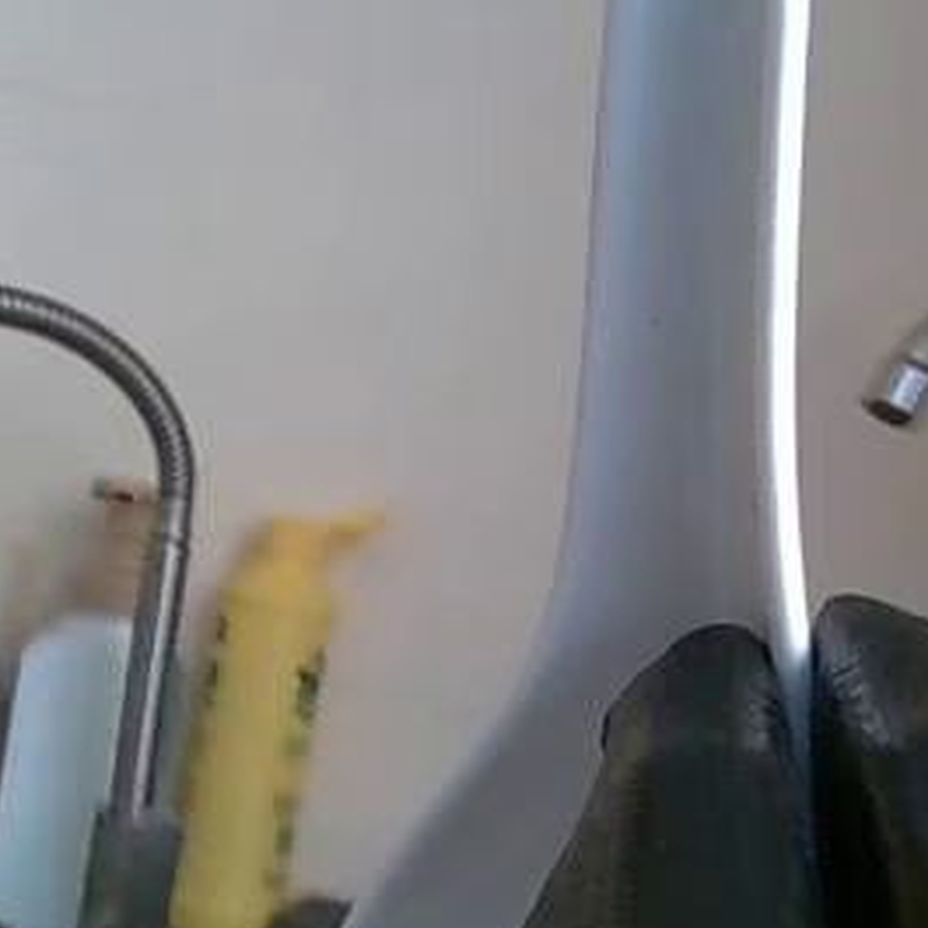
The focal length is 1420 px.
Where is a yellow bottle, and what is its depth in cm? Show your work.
Location: (260, 730)
Opposite edges: (201, 709), (310, 738)
Size in the image = sqrt((310 - 201)^2 + (738 - 709)^2) = 113 px
Actual size ≈ 4.7 cm
Distance = focal length * actual size / size in the image = 1420 * 4.7 / 113 = 59.1 cm
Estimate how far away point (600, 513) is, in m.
0.109
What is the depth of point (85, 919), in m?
0.522
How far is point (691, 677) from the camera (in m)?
0.081
